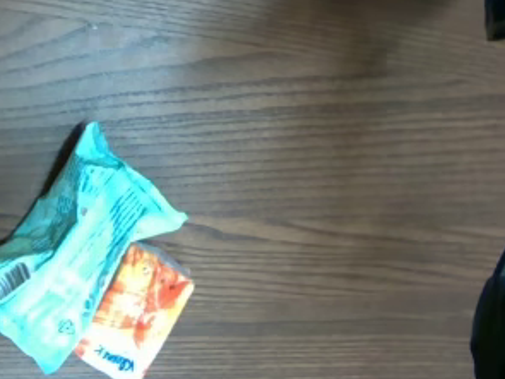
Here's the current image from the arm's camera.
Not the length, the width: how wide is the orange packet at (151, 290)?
about 0.047 m

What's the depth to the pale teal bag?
about 0.320 m

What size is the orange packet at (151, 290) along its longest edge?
about 0.081 m

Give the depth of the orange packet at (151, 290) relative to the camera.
about 0.341 m

